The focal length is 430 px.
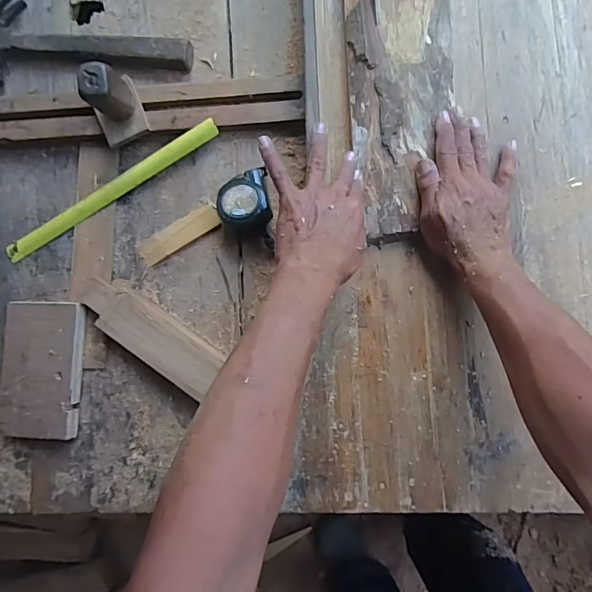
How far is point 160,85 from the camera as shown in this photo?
51.6cm

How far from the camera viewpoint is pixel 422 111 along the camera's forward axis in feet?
1.487

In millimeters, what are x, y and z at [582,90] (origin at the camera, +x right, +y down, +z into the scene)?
(329, -237, 463)

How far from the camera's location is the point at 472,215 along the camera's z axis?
1.397ft

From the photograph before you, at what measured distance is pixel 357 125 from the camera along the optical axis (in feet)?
1.540

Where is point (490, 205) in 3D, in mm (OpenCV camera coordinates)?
(203, -95, 433)

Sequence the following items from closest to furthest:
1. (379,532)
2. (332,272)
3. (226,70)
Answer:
(332,272), (226,70), (379,532)

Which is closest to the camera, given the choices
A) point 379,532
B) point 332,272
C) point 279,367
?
point 279,367

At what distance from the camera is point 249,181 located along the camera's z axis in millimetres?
476

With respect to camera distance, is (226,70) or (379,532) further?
(379,532)

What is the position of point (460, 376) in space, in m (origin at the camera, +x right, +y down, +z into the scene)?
(0.182, 0.088, 0.472)

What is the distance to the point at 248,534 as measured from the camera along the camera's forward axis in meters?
0.263

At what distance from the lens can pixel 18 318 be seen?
20.41 inches

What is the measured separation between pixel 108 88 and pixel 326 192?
0.848ft

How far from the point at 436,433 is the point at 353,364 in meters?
0.117

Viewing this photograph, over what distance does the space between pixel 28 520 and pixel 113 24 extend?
46.81 inches

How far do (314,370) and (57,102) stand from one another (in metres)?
0.447

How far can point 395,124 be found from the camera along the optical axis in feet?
1.496

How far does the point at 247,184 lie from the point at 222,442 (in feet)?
0.966

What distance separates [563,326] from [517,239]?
15.5 centimetres

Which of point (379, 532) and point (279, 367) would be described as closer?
point (279, 367)

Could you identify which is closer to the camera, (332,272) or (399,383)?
(332,272)

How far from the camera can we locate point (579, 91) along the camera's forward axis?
463mm
